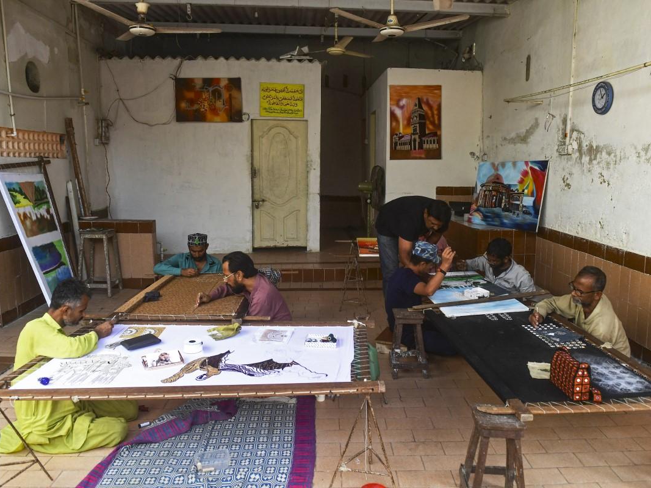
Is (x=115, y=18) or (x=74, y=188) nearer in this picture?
(x=115, y=18)

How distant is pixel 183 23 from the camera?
27.9ft

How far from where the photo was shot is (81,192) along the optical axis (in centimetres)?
755

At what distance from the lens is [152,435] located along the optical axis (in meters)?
3.48

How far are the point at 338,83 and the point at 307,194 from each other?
3.54 meters

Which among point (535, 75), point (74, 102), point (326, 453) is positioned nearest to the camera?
point (326, 453)

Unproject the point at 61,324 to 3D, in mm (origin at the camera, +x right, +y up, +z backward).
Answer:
(-1625, -494, -3305)

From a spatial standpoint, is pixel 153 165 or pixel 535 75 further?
pixel 153 165

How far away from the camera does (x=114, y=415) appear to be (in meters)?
3.69

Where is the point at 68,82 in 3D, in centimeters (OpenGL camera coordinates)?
(-352, 222, -737)

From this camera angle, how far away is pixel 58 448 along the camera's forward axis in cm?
334

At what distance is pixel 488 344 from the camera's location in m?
3.44

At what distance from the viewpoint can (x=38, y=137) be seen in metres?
6.55

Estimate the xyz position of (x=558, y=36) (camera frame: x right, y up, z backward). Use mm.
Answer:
(2558, 2280, -5808)

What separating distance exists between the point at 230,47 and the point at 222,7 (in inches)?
86.4

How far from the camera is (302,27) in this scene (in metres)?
8.93

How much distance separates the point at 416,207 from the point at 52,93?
5026 mm

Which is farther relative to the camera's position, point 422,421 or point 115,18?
point 115,18

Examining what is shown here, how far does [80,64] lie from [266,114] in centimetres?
277

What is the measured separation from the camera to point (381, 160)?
893cm

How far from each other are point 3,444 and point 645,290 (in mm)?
4769

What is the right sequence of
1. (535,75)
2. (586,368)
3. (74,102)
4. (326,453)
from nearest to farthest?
1. (586,368)
2. (326,453)
3. (535,75)
4. (74,102)

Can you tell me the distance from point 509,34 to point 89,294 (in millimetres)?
6381
